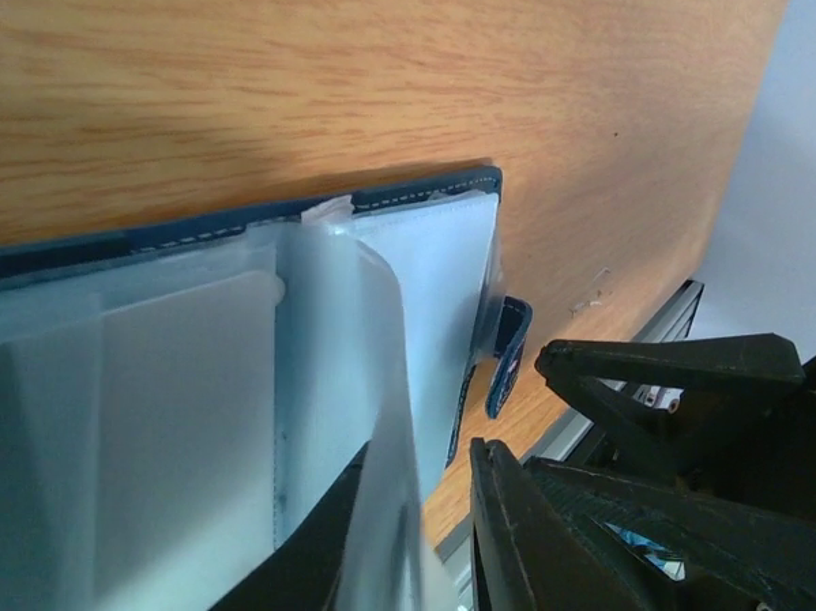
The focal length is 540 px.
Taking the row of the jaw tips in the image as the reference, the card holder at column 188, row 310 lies above it.
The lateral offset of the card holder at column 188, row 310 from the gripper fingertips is 1.4in to the left.
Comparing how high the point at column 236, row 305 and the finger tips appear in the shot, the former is higher.
